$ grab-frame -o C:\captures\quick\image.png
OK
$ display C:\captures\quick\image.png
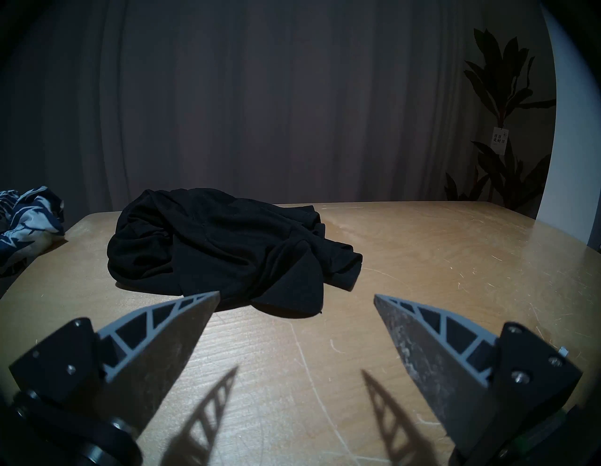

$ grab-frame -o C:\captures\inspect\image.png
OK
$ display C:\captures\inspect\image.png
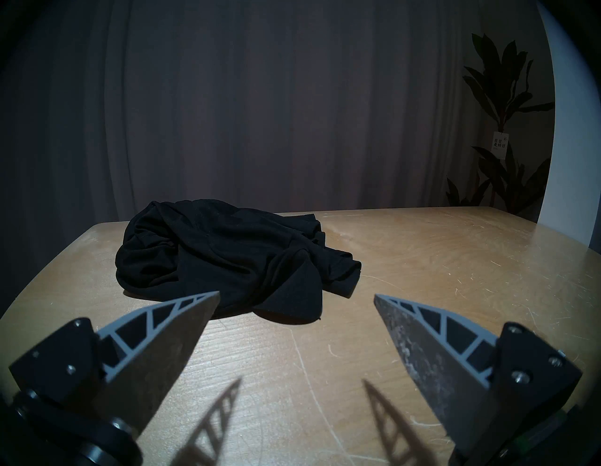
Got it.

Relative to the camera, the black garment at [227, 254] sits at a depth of 227 millimetres.
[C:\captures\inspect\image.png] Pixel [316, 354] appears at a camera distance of 177 millimetres.
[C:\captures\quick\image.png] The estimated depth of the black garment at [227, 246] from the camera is 214 millimetres.
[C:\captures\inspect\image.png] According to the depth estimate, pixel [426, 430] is 116 millimetres from the camera.
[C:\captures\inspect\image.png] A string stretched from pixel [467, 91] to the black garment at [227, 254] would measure 1624 millimetres.
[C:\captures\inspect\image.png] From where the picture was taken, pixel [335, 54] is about 907 millimetres away.
